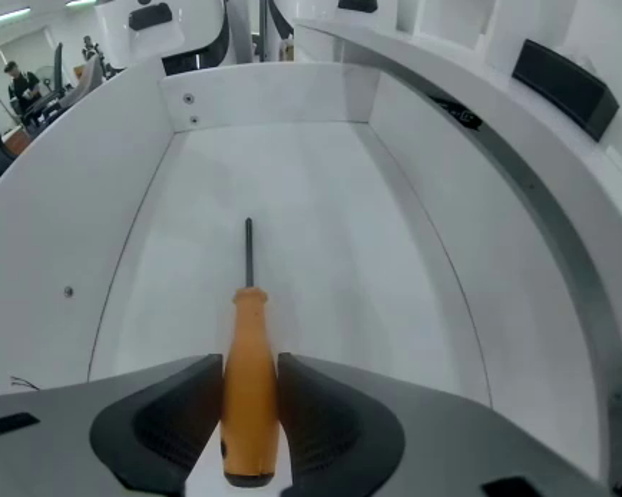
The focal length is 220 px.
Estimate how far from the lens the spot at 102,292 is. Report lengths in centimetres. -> about 11.5 cm
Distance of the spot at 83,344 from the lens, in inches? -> about 3.5 in
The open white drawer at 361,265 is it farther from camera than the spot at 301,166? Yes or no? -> no
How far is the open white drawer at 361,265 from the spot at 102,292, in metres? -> about 0.200 m
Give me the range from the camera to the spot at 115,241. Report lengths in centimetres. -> about 13.4 cm
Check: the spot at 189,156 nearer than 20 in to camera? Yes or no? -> yes
